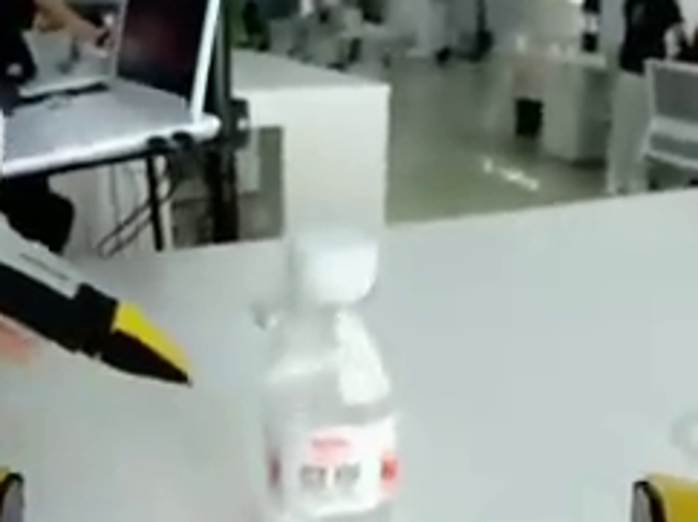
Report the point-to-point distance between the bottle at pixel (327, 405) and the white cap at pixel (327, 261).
~5.5 cm
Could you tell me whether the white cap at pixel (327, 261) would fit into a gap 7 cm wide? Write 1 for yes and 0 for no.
1
